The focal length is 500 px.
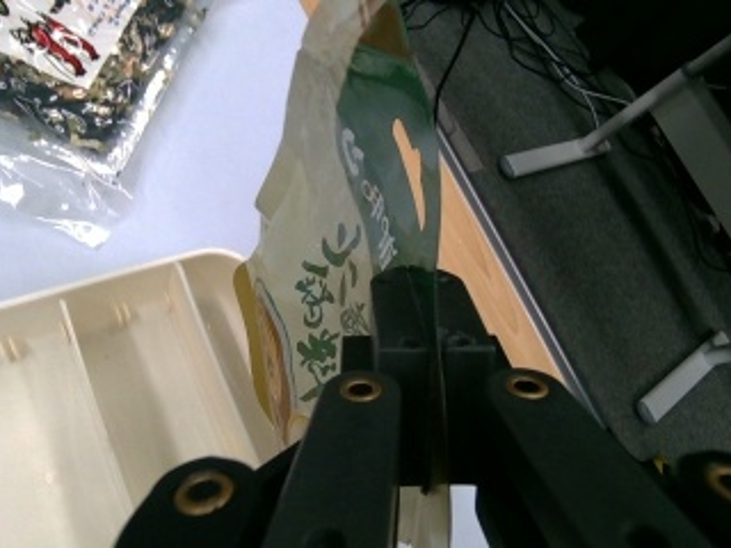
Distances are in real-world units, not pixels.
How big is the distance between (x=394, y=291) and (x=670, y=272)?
1821 millimetres

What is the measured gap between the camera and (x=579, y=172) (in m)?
1.592

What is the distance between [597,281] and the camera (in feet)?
4.783

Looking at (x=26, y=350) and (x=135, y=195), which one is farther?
(x=135, y=195)

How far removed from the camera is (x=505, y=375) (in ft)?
0.240

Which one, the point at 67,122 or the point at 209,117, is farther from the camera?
the point at 209,117

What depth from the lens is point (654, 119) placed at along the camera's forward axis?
55.94 inches

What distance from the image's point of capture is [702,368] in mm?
1470

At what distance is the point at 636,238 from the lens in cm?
160.5

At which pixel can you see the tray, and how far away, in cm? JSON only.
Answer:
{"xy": [58, 400], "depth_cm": 24.0}

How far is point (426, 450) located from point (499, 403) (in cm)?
1.9

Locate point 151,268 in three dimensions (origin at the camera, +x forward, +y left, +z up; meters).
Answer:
(0.232, 0.100, 0.003)

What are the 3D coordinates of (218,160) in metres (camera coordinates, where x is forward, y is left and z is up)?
(0.324, 0.096, 0.074)

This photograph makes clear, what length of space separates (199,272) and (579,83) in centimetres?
185.1

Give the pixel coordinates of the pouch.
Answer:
(343, 229)

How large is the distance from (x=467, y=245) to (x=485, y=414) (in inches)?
13.89

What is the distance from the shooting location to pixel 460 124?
1.447m

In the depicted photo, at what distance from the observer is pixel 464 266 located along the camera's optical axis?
404 mm

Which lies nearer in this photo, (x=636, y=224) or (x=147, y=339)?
(x=147, y=339)
